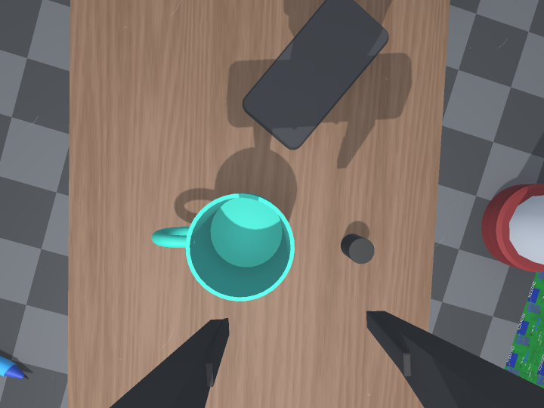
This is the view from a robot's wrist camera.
Input: dist the cylinder at pixel x=357, y=248 to the mug at pixel x=235, y=246?
Output: They're about 121 millimeters apart.
Input: what is distance between pixel x=165, y=353 and the phone at pixel x=315, y=71
Output: Estimated: 327 millimeters.
Input: Compute the depth of the mug at pixel x=235, y=246 in camera coordinates.
Output: 275 millimeters.
